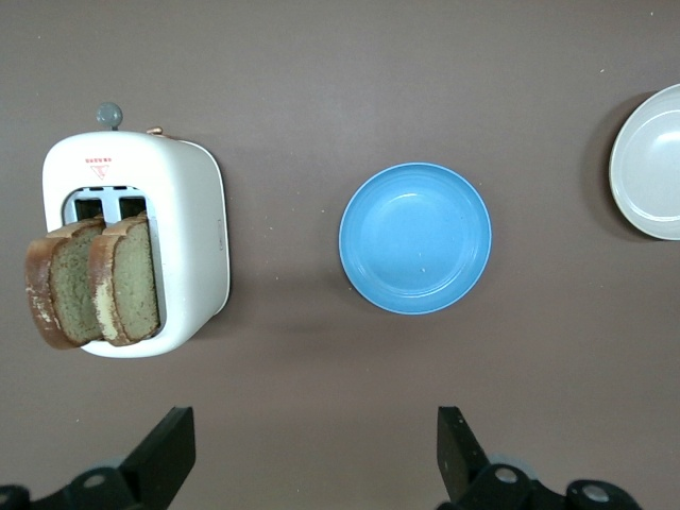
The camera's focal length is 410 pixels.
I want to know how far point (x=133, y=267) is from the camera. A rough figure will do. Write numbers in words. three hundred sixty millimetres
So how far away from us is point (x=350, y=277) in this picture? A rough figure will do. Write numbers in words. five hundred forty millimetres
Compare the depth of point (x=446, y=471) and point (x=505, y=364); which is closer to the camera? point (x=446, y=471)
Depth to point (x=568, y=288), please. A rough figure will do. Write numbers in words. five hundred seventy-three millimetres
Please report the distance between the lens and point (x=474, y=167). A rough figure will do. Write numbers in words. five hundred forty-one millimetres
